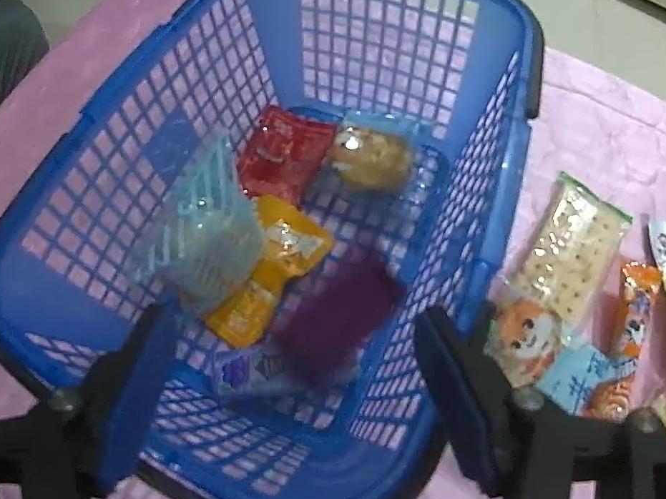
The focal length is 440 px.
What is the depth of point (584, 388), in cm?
16.8
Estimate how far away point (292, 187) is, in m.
0.280
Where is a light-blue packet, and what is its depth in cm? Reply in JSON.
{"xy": [589, 377], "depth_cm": 16.8}
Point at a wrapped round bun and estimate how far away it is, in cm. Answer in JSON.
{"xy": [371, 156], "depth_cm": 26.9}
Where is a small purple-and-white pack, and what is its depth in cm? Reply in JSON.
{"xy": [253, 373], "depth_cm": 21.1}
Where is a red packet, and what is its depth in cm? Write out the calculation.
Position in the image: (285, 149)
Edges: (249, 137), (316, 173)
Size in the image = sqrt((316 - 249)^2 + (173 - 137)^2) = 76 px
Physical size ≈ 5.2 cm
Depth = focal length * physical size / size in the image = 440 * 5.2 / 76 = 30.1 cm
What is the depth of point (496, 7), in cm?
19.6
